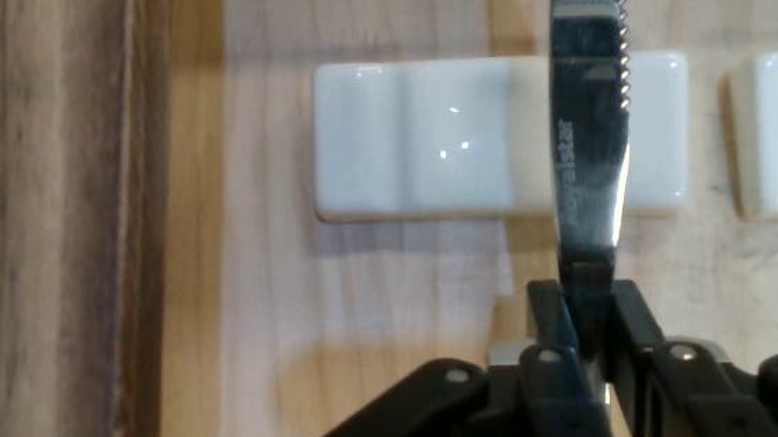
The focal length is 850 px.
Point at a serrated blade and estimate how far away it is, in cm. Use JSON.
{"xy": [588, 73], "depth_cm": 16.8}
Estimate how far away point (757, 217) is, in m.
0.233
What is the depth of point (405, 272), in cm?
25.2
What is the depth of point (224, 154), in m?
0.264
